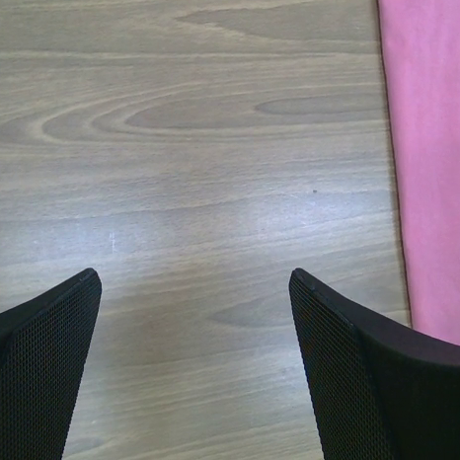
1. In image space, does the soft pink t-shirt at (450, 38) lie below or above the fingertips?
above
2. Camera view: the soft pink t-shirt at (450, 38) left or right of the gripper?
right
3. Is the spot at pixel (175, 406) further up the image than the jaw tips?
no
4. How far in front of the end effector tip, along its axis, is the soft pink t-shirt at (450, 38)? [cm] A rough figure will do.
24
